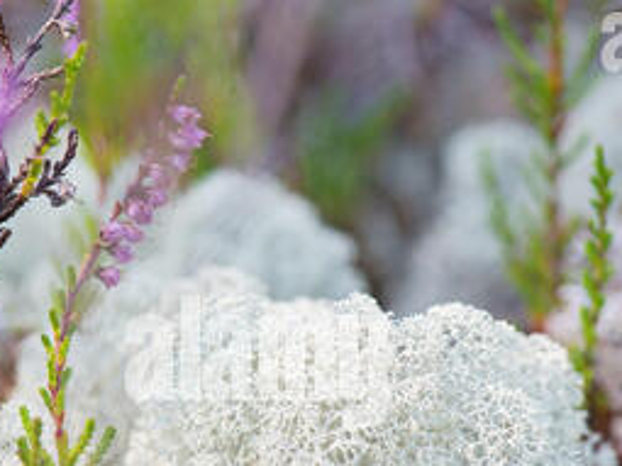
Query: How much farther off is the point at <537, 384> than the purple heather flower seen at <152, 186>, in centimeters? Number only.
Result: 3.3
Query: how far between the purple heather flower seen at <152, 186> and the point at <493, 455>
Use centimeters. Number only.
Result: 6.0
Query: Tell me how far into the scene the point at <493, 455> sits, measured from the camera. Use centimeters. Number only.
Result: 22.8
Query: Give the range difference of the point at <86, 352> relative to the point at <325, 369>. Use centimeters. Number only.
Result: 4.0
Query: What's the as-the-crow-flies distance from the point at <537, 384> to the point at <325, 369>, in centimeters? Number only.
Result: 3.6
